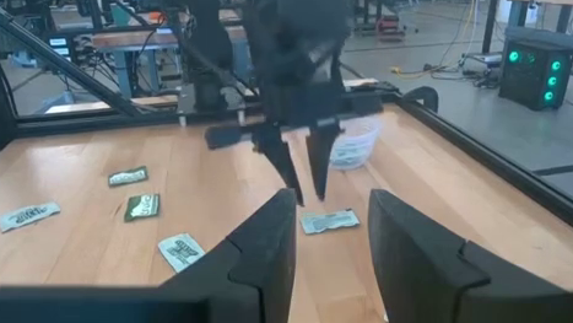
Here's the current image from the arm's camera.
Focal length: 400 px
what depth is the point at (87,272) at
0.384 m
What's the length of the vector from the point at (87,272) to the point at (461,168)?
0.466 m
Range to the point at (461,168)?
0.540 m
So which is further, the point at (569,96) or the point at (324,317)?
the point at (569,96)
Which one is deeper in the image, the point at (37,186) or the point at (392,48)?
the point at (392,48)
What's the depth to the point at (76,204)?
0.498 m
